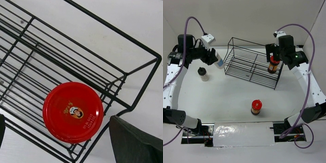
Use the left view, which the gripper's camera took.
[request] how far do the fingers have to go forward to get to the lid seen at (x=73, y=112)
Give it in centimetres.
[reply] Approx. 3.0 centimetres.
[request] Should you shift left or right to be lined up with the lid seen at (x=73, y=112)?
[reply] Right.
